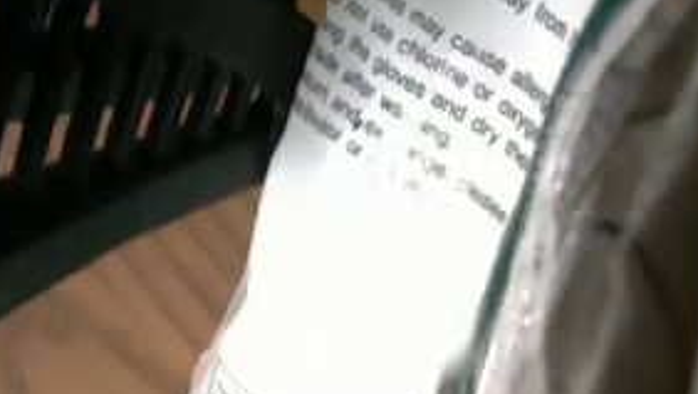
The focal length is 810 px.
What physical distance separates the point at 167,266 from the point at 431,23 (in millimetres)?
76

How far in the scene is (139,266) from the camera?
0.165m

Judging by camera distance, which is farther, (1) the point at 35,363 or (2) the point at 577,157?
(1) the point at 35,363

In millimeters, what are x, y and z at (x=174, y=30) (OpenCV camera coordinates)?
(-19, -19, 93)

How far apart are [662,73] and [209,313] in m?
0.096

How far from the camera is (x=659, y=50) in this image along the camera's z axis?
89 millimetres

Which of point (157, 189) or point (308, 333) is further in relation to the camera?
point (308, 333)

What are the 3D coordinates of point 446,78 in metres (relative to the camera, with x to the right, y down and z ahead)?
(0.014, -0.017, 0.111)

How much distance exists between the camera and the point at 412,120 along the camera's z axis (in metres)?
0.115

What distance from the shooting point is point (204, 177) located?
0.367 feet

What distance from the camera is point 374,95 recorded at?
0.119 metres

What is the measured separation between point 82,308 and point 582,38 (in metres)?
0.127

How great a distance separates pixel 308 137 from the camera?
0.126m

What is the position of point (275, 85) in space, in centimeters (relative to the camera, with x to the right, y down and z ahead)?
(-1.0, -1.6, 12.0)

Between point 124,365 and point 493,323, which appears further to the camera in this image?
point 124,365

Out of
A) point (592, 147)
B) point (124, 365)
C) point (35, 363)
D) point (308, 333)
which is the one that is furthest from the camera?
point (35, 363)

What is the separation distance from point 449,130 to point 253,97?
2.8 cm

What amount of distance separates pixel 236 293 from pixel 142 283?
1.13 inches

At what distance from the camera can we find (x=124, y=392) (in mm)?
175

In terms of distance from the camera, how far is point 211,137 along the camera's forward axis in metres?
0.111

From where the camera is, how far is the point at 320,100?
12.5 centimetres

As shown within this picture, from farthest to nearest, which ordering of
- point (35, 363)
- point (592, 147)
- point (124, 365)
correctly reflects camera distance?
1. point (35, 363)
2. point (124, 365)
3. point (592, 147)

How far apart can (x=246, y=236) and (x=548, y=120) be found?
63 mm
